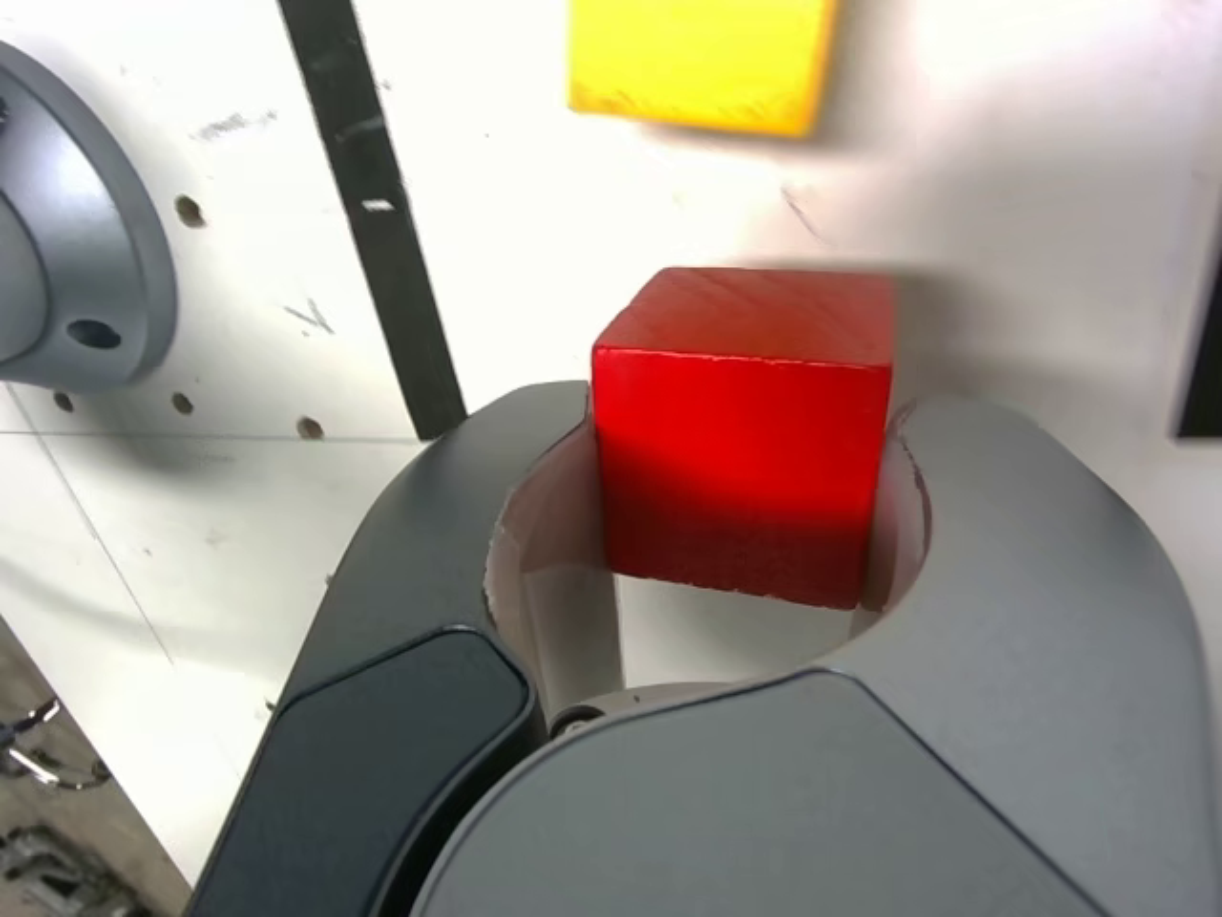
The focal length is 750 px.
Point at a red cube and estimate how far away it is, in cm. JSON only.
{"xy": [745, 436], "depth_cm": 10.3}
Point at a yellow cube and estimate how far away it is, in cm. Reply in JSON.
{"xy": [701, 62], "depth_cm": 11.3}
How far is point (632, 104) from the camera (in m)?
0.120
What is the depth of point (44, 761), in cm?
210.5
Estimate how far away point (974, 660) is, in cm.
6.3
